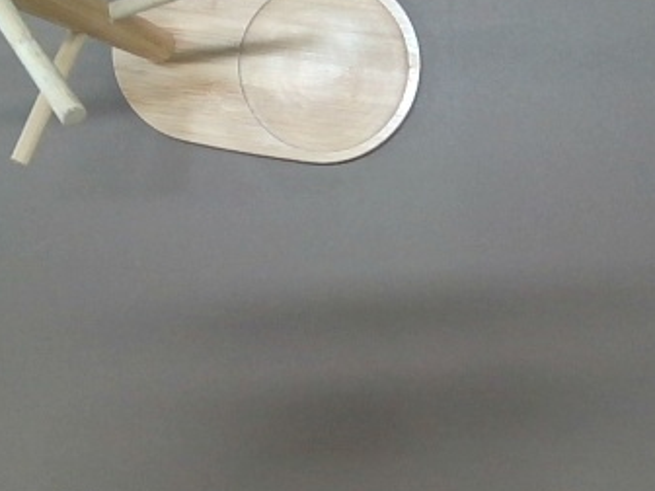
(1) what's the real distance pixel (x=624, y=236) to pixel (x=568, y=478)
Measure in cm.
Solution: 18.4
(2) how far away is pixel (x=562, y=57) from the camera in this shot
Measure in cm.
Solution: 51.8
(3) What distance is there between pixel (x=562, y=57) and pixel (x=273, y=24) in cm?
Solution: 20.4
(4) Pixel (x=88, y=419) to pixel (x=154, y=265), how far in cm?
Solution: 13.0
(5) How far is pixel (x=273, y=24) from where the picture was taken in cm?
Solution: 52.9
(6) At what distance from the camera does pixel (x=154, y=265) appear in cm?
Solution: 56.5
